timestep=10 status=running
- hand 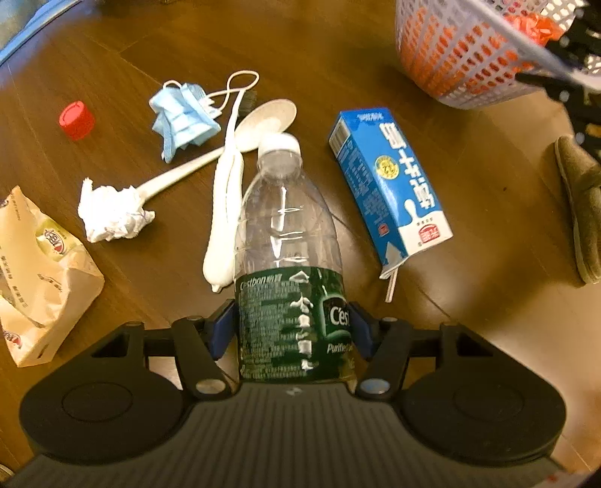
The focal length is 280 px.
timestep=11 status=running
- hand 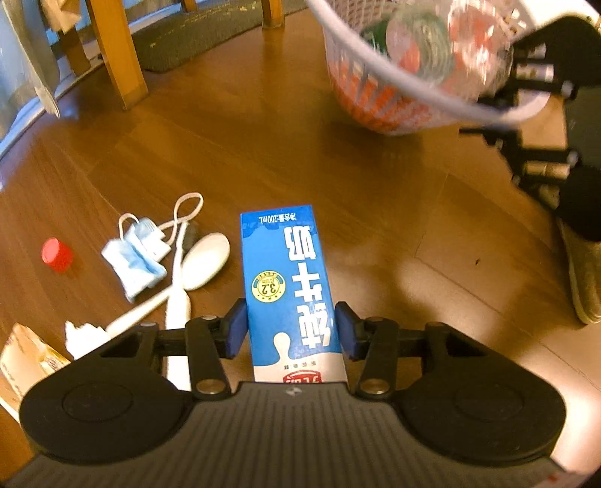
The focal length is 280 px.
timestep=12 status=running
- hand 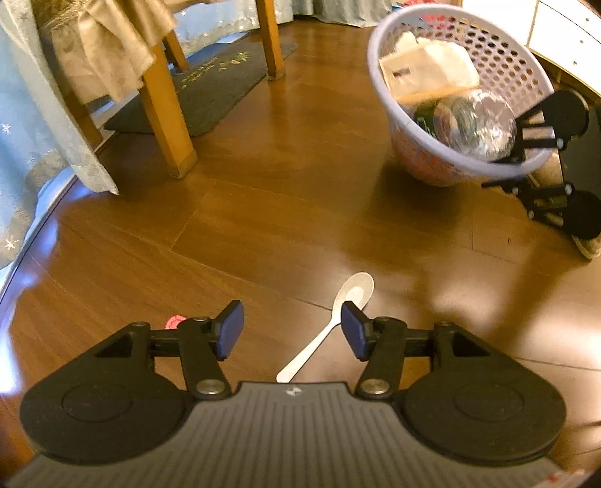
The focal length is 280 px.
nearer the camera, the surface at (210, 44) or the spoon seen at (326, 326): The spoon seen at (326, 326).
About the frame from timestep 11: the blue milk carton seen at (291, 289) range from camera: 5.7 inches.
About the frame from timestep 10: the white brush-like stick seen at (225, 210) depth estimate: 7.7 inches.
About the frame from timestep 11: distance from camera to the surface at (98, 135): 14.0 inches.
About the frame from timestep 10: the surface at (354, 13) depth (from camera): 13.2 inches.
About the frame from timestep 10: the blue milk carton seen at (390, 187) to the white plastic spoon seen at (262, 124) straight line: 4.6 inches.
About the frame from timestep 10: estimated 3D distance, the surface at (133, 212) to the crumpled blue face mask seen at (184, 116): 3.1 inches.
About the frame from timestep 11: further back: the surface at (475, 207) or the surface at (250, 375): The surface at (475, 207).
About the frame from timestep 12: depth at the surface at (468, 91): 7.8 inches.
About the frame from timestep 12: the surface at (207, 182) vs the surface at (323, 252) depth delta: 3.7 inches.
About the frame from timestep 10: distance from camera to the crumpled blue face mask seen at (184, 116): 7.2 inches.
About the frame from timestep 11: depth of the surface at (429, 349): 3.0 inches.
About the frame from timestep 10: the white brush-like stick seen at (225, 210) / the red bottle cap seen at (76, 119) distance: 7.4 inches.
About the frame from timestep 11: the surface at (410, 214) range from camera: 11.4 inches.
